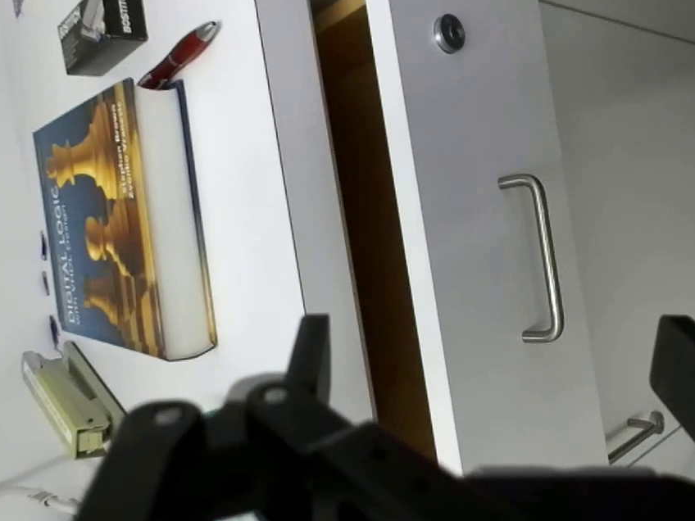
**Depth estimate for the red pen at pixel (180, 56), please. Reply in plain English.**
Maybe 40.8 centimetres.

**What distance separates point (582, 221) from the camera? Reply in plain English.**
Depth: 56.7 centimetres.

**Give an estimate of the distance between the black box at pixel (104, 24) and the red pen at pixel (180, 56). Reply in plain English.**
It's about 9.0 centimetres.

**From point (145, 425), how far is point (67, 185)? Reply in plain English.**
Approximately 48.0 centimetres.

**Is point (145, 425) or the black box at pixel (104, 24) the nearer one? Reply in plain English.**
Point (145, 425), I think.

